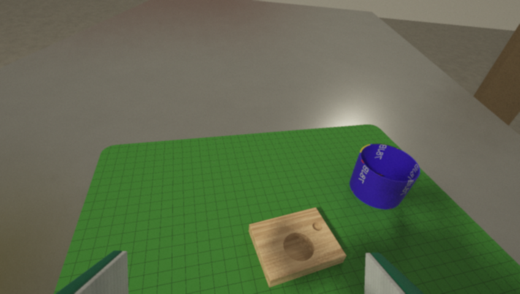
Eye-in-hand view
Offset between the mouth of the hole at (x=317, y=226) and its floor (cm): 0.4
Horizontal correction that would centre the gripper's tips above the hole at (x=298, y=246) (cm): 8.4
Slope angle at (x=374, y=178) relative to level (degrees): 90
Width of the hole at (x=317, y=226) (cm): 0.9
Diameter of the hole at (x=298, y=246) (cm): 2.5
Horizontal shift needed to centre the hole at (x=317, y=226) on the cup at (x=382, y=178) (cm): 9.6
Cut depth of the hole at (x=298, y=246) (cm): 0.8
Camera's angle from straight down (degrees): 52
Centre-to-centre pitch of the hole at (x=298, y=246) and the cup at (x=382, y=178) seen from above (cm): 12.2
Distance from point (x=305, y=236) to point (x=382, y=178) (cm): 9.0
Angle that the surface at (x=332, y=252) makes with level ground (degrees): 0
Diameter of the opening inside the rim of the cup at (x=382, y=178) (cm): 5.4
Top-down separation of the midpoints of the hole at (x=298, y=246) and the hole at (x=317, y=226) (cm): 2.7
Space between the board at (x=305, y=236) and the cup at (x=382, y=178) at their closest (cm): 5.4
